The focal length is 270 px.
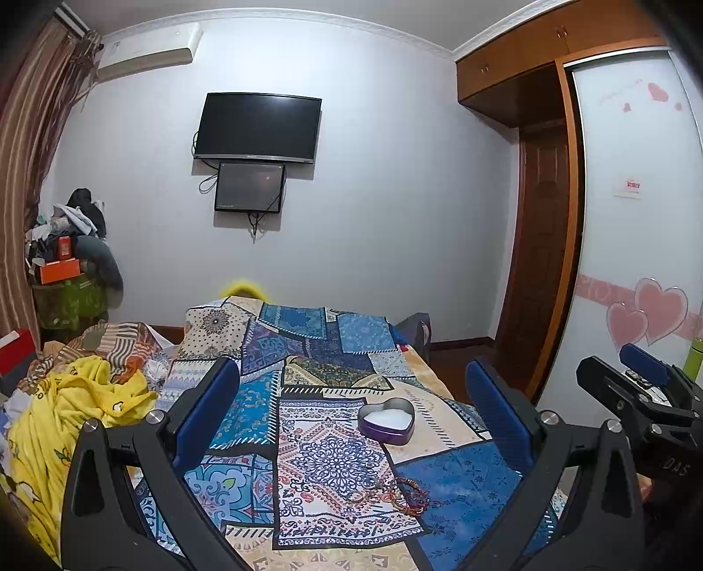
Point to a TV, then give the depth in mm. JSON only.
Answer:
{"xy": [256, 127], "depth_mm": 1301}

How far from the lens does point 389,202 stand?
170.1 centimetres

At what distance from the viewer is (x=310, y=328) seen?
0.992 meters

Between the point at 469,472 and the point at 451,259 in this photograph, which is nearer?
the point at 469,472

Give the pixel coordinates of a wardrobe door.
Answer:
[638,245]

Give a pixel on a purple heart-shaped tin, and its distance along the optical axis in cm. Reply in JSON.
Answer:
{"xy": [386, 422], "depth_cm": 41.3}

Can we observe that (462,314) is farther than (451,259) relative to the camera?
Yes

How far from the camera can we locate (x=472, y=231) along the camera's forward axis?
1.937 meters

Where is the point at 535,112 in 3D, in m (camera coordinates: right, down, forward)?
(1.398, -1.302, 1.389)

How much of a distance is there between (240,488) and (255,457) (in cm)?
6.1

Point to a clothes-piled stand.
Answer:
(69, 281)

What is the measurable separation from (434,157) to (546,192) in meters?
0.947

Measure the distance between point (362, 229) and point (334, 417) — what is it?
4.526 ft

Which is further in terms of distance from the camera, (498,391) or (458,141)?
(458,141)

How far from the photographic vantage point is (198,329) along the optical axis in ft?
2.377

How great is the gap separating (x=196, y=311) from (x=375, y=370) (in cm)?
60.7

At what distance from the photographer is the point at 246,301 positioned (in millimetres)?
948

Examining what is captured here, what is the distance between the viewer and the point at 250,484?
0.245m

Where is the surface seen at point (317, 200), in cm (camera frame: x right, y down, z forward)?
(-20.8, -50.4, 157.3)

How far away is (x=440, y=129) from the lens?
5.499ft

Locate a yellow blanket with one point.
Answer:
(66, 422)

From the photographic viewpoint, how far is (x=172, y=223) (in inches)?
52.97

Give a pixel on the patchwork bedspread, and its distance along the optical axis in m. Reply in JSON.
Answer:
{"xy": [334, 466], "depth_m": 0.328}
